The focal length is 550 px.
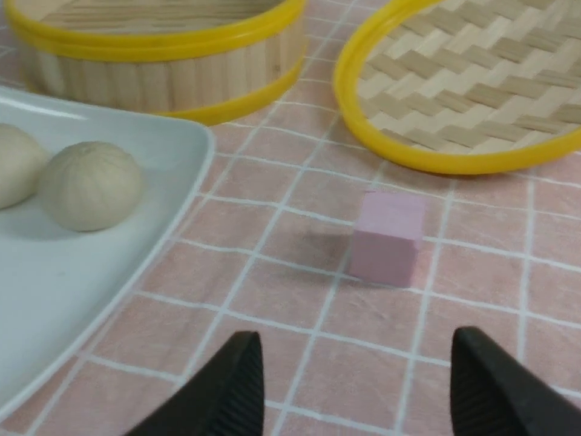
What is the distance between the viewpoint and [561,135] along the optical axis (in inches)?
12.90

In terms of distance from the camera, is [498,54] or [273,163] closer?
[273,163]

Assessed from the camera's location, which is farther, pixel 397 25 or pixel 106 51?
pixel 397 25

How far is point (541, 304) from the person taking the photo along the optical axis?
273 millimetres

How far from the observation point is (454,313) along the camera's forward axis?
0.271 meters

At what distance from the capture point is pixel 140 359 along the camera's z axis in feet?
0.841

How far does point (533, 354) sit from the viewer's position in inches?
9.91

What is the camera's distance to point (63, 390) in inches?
9.65

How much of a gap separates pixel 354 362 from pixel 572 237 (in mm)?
157

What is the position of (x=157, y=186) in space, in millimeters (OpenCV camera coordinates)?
(-80, -19, 342)

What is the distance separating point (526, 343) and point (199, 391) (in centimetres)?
21.2

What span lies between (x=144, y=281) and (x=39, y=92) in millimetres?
204

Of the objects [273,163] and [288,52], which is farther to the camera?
[288,52]

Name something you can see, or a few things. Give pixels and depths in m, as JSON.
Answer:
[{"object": "pink cube", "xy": [388, 235], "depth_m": 0.266}, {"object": "basket", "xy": [158, 66], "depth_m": 0.370}, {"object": "lid", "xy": [498, 160], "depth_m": 0.329}]

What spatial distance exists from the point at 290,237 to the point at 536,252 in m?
0.140

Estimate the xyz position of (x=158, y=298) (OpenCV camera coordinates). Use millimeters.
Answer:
(-67, 41, 284)

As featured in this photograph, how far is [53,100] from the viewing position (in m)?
0.387

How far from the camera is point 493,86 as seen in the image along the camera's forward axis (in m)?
0.401
